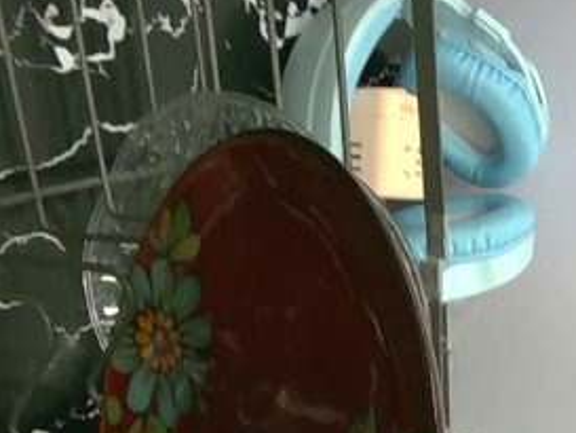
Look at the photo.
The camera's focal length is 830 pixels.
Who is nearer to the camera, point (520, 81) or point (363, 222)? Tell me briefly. The closer one is point (363, 222).
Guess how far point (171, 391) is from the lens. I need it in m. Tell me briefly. I'd estimate 0.211 m.
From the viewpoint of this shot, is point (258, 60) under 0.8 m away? yes
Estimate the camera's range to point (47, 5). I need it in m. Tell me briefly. 0.341 m, roughly.
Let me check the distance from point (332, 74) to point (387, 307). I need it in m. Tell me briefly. They're about 0.292 m apart.
